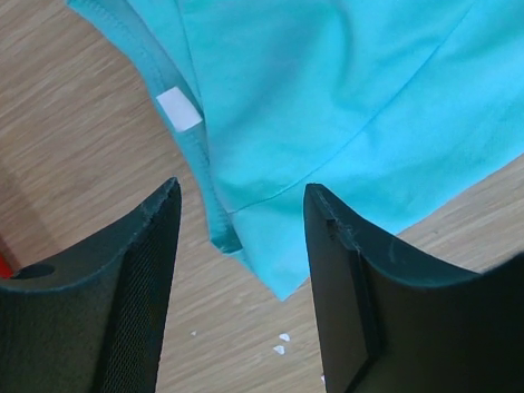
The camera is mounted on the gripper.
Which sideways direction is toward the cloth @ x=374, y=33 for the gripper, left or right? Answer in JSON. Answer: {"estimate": "right"}
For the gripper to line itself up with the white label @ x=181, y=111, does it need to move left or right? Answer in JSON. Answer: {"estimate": "left"}
